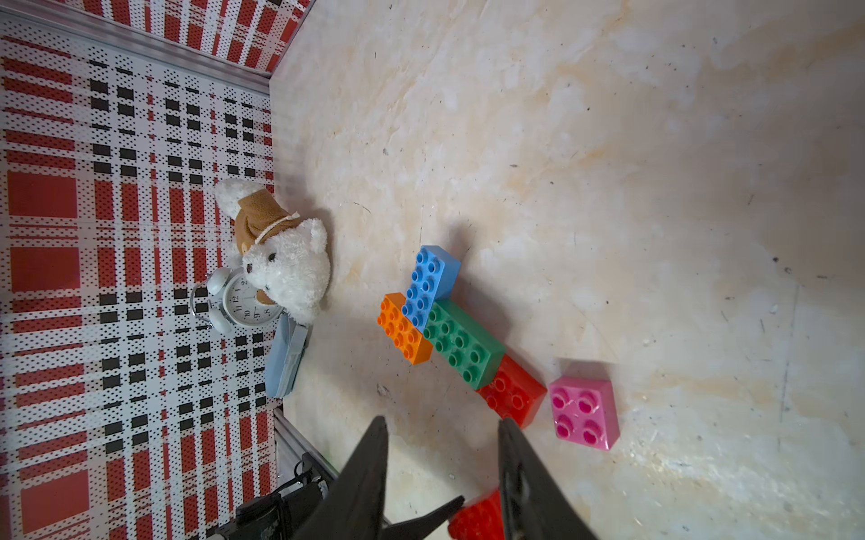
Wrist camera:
What's the end-to-end length of the green studded oblong brick located at (473, 351) (mm)? Reply in plain English. That's around 66 mm.
width of the green studded oblong brick located at (473, 351) (mm)? Reply in plain English. Something like 35 mm.
Which one is farther, camera-wise: the green studded oblong brick located at (473, 351) or the white twin-bell alarm clock? Reply in plain English. The white twin-bell alarm clock sits farther back.
Estimate the camera's range to the small orange studded brick located at (410, 342). In mm, please. Reply in plain English. Roughly 271 mm.
If I'm looking through this camera, how far away is the pink square brick located at (581, 398) (mm)? Reply in plain English. 178 mm from the camera.
